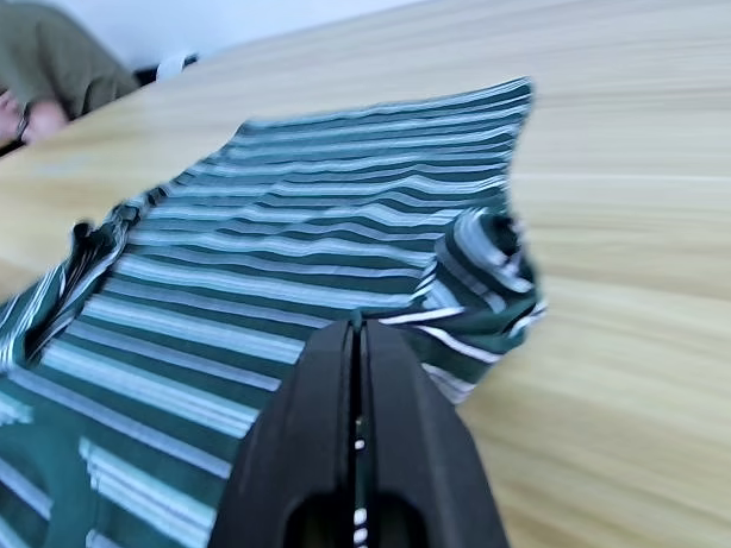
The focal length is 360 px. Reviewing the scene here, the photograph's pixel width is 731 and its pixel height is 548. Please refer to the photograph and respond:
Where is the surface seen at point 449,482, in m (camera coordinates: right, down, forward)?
(0.013, 0.033, 0.055)

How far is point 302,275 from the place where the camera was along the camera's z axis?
7.67 inches

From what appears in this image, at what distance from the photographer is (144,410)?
0.515 ft

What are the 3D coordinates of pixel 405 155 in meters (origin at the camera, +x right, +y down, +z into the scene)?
(0.028, -0.084, 0.261)

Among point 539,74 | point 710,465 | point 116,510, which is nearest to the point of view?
point 710,465

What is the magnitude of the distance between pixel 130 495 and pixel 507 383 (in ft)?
0.481

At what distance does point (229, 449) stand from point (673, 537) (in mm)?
138

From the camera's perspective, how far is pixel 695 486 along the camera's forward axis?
0.301ft

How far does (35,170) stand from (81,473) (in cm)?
60.3

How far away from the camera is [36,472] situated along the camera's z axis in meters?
0.145

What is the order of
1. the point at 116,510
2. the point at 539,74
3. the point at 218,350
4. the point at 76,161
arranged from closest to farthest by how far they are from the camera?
the point at 116,510 < the point at 218,350 < the point at 539,74 < the point at 76,161

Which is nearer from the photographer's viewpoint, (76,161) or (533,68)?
(533,68)

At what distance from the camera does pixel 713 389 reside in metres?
0.109

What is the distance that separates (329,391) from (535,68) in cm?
33.3

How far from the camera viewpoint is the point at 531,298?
14.4 cm

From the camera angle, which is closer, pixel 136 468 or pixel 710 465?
pixel 710 465

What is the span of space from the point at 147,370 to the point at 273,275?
0.078 meters

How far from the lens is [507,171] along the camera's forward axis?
0.704ft

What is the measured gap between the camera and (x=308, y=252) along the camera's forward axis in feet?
0.680

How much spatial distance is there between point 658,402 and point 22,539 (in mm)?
230

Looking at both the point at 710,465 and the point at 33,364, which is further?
the point at 33,364

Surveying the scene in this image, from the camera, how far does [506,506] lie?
0.101 metres

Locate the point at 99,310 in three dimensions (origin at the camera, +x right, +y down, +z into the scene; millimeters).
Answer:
(-164, 23, 220)
